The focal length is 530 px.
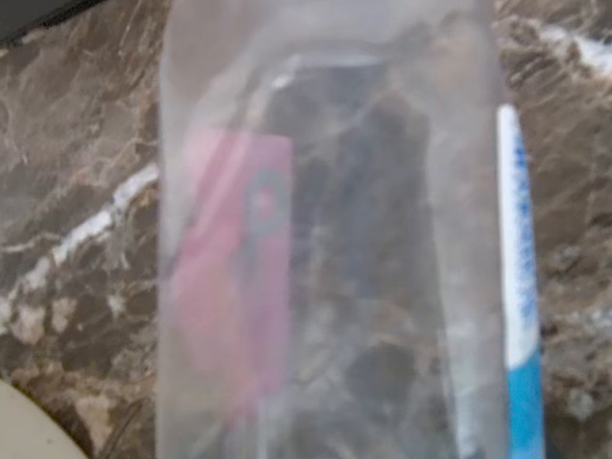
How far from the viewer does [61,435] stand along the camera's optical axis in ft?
0.531

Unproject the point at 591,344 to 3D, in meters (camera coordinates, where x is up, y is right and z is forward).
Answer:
(-0.020, 0.056, 0.101)

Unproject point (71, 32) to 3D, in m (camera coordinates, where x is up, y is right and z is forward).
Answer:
(0.056, -0.069, 0.161)

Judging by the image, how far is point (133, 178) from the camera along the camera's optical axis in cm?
15.2

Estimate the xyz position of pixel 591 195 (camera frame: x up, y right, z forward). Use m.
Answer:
(0.006, 0.056, 0.099)

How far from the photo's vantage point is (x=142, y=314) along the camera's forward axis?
0.500 feet

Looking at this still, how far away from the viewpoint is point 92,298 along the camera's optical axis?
0.160 m

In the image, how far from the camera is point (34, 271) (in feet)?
0.560

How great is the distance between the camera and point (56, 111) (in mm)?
164

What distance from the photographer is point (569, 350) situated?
0.339ft

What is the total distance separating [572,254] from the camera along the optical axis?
10.1 cm

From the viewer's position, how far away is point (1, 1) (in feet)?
0.634
